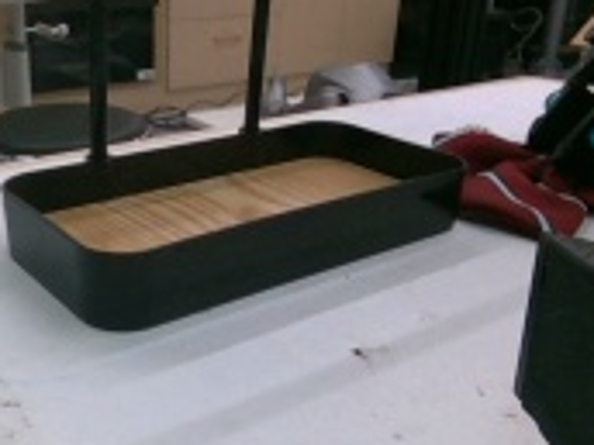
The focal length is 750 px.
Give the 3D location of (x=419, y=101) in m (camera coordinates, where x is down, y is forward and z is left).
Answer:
(-0.095, 0.620, -0.093)

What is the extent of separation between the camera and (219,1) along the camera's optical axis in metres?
2.988

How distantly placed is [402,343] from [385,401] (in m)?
0.036

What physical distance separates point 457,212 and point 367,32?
3318 mm

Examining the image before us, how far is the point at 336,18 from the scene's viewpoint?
135.15 inches

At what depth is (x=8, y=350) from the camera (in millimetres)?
238

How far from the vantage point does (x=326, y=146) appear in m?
0.420

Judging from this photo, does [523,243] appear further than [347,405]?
Yes

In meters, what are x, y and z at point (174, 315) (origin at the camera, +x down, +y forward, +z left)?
(0.034, 0.266, 0.044)

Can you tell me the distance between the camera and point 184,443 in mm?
205

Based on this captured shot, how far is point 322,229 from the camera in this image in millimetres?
304

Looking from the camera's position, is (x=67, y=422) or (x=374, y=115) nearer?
(x=67, y=422)

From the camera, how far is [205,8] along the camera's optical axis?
295.9 cm

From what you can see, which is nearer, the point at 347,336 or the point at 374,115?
the point at 347,336

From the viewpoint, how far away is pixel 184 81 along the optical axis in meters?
3.009

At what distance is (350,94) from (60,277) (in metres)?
2.360

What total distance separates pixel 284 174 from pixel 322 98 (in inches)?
88.74

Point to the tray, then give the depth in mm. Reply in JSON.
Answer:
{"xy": [233, 229], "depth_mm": 270}
